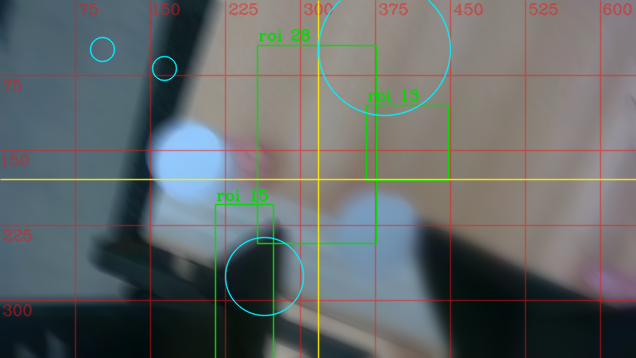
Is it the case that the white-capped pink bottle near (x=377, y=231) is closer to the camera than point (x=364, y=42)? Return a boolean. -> True
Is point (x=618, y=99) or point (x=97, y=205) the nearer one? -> point (x=618, y=99)
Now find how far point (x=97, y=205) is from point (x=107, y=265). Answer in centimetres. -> 134.8
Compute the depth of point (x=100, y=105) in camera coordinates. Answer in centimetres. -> 121.3
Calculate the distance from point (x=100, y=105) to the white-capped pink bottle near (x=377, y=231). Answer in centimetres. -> 143.7
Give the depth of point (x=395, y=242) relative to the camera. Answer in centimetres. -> 9.9
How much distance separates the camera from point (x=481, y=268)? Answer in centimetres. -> 7.2
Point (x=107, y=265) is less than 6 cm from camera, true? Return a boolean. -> False
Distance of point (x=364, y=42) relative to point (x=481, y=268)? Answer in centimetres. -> 12.2
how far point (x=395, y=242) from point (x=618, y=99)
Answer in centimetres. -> 13.5
